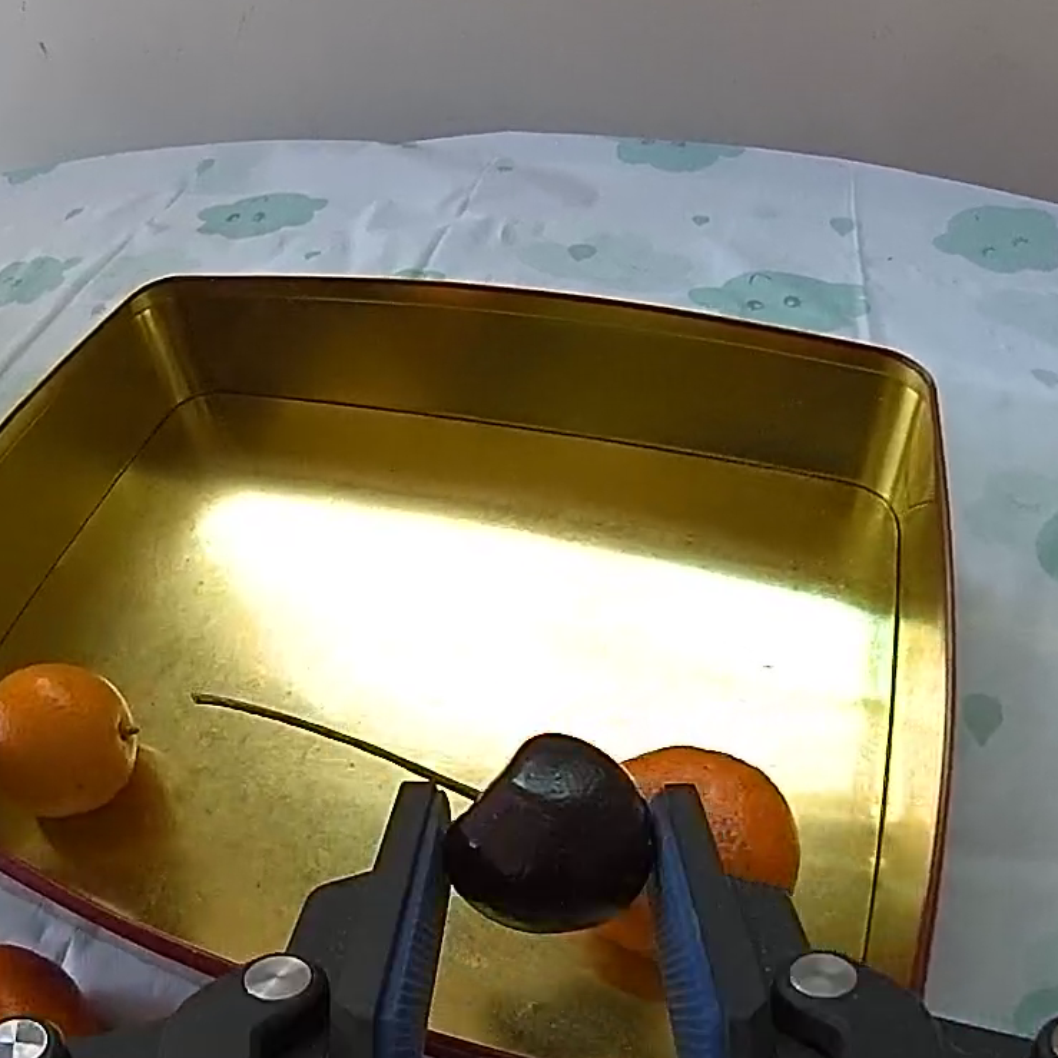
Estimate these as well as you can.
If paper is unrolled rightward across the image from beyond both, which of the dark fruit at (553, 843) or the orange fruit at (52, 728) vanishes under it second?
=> The dark fruit.
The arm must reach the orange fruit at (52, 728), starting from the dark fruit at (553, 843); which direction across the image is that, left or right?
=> Left.
